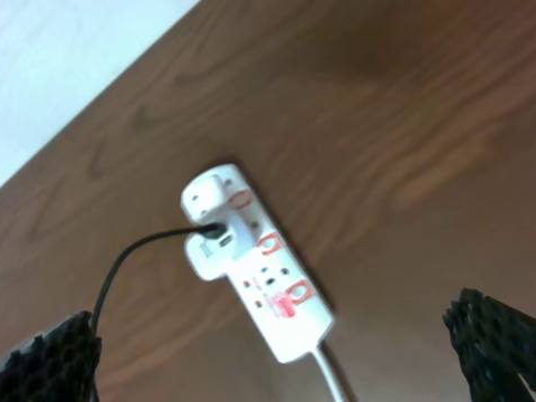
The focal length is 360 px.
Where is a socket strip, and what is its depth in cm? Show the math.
Location: (262, 268)
Edge pixels: (192, 182), (306, 353)
Size in pixels = sqrt((306 - 192)**2 + (353 - 182)**2) = 206 px
Physical size ~ 20.3 cm
Depth = focal length * physical size / size in pixels = 360 * 20.3 / 206 = 35.5 cm
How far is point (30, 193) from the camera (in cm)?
51.8
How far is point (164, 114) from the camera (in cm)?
45.0
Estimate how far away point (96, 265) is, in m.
0.458
